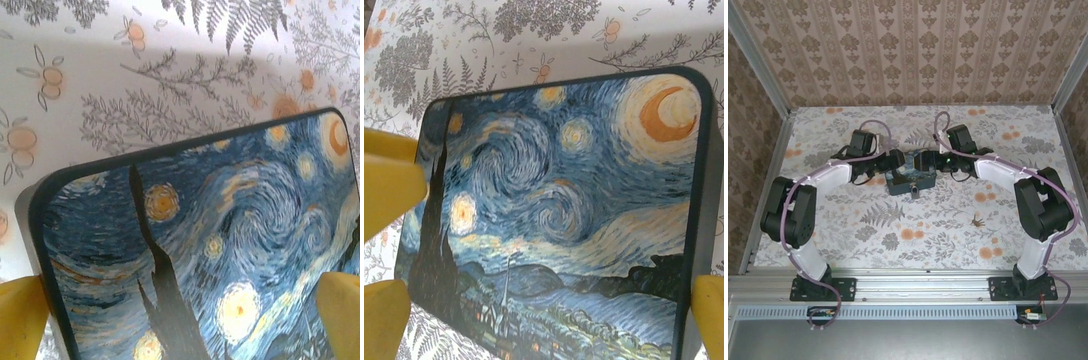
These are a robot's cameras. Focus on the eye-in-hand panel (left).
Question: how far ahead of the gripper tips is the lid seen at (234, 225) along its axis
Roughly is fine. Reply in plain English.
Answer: The forward distance from the fingertips along the approach axis to the lid seen at (234, 225) is 3 centimetres.

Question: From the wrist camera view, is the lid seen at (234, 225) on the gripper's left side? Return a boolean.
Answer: false

